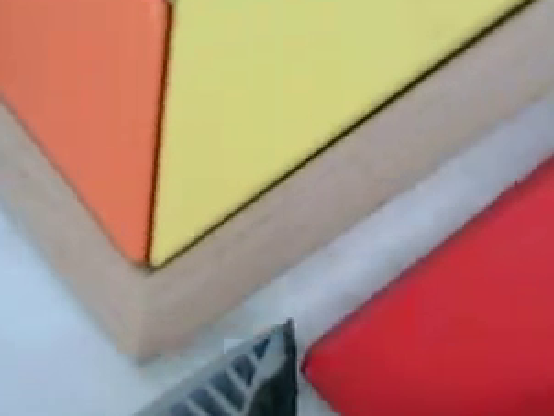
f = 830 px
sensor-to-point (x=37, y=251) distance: 128 mm
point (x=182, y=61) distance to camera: 115 mm
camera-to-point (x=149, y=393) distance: 130 mm
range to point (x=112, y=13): 115 mm
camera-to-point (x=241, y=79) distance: 114 mm
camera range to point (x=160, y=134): 118 mm
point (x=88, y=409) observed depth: 132 mm
